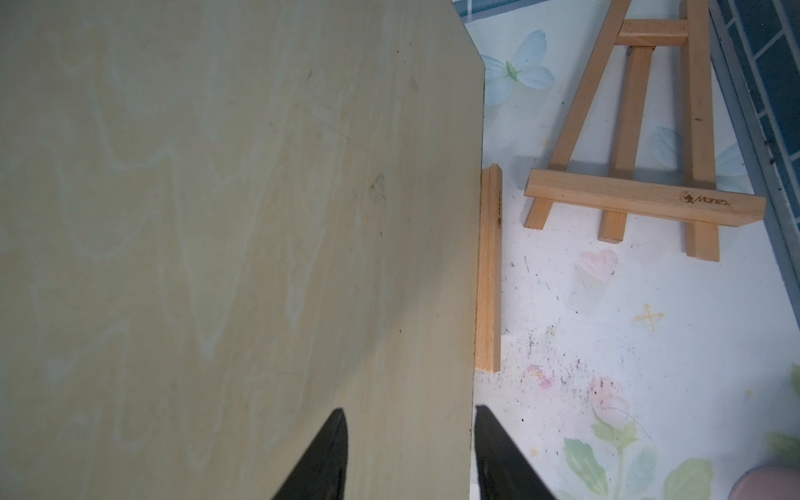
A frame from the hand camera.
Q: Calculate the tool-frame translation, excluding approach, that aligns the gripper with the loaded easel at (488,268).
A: 3.3 inches right and 1.8 inches down
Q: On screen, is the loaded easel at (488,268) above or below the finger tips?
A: above
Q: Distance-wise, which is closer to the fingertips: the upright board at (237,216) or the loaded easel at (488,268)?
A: the upright board
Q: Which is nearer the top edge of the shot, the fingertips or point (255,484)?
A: the fingertips
